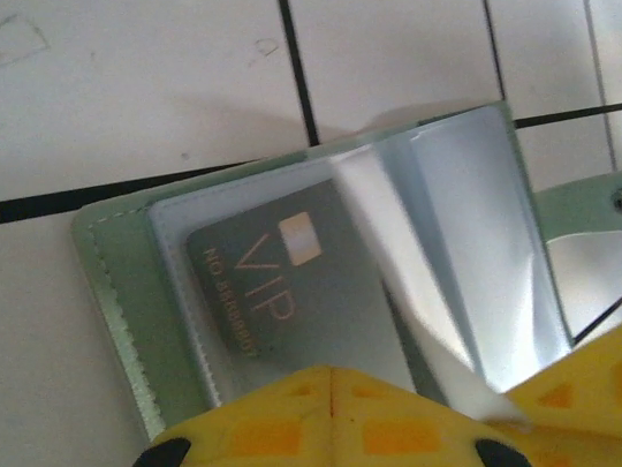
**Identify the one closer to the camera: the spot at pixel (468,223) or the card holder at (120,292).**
the card holder at (120,292)

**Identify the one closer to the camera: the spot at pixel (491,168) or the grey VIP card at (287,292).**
the grey VIP card at (287,292)

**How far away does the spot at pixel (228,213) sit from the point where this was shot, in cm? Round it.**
10 cm

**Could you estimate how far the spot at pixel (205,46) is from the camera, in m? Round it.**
0.10 m

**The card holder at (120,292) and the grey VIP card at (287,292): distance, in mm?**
35 mm

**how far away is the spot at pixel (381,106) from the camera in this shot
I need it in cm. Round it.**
14 cm

